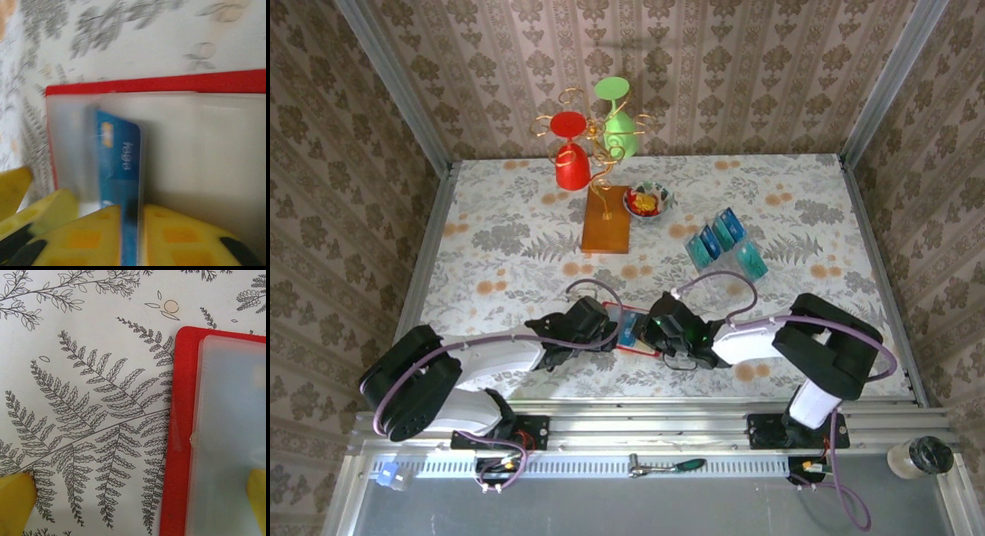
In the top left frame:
The teal-blue credit card near (x=116, y=149) sits three centimetres from the gripper's fingertips.
